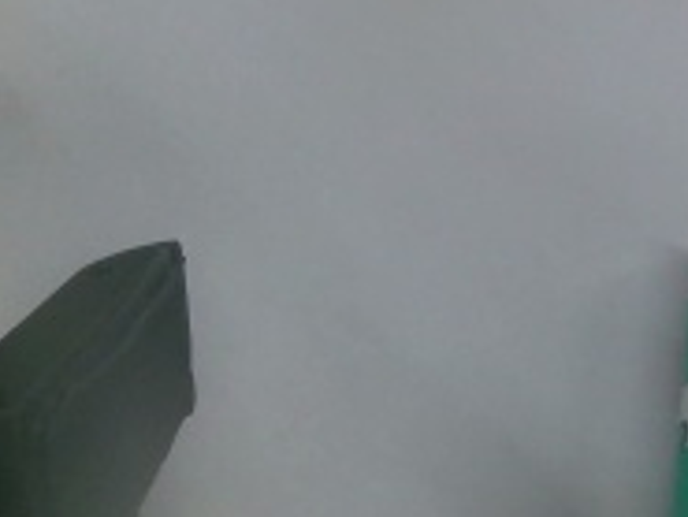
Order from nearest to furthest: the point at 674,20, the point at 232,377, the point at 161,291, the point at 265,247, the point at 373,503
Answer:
1. the point at 161,291
2. the point at 373,503
3. the point at 232,377
4. the point at 265,247
5. the point at 674,20

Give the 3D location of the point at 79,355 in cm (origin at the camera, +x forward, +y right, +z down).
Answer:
(7.5, -2.3, 0.9)

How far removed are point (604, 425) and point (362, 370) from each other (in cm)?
4.9

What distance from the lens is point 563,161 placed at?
0.198 metres

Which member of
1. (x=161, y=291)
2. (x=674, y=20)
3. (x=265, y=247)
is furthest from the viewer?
(x=674, y=20)

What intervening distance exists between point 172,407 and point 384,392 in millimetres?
74

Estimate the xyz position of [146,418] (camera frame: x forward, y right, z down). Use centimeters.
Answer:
(8.8, -2.0, 1.7)

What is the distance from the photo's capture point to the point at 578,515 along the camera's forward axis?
144mm

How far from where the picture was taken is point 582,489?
5.76 inches

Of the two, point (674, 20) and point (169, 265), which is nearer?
point (169, 265)

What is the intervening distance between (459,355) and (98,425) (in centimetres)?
10.2

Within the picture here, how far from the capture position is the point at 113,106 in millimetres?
231

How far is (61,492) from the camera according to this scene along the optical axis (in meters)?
0.070

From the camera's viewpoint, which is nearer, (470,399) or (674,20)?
(470,399)

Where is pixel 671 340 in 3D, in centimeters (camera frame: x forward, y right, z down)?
(16.3, 6.8, 1.7)

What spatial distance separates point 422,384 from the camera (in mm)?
164

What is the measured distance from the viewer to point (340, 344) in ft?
0.565

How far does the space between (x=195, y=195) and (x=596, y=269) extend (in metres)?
0.099

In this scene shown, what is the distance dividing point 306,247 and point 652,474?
0.295ft

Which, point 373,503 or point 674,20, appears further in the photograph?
point 674,20

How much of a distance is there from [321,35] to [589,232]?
10.4 centimetres

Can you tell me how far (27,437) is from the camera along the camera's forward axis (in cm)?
6.6

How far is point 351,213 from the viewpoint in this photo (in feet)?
0.639
